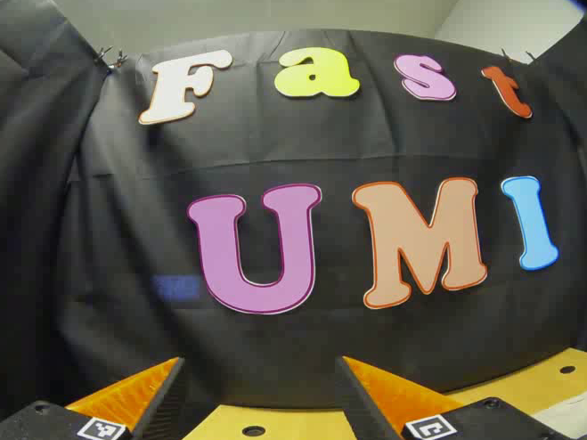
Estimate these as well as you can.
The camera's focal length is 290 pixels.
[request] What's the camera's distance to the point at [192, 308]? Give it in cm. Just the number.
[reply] 60.2
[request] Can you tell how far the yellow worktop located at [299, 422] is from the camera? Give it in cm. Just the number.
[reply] 51.4
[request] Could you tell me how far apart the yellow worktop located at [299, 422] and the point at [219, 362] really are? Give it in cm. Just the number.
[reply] 26.3
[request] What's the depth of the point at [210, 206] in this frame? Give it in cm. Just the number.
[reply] 63.9
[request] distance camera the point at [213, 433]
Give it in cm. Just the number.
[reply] 45.4
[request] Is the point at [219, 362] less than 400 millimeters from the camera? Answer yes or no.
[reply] no
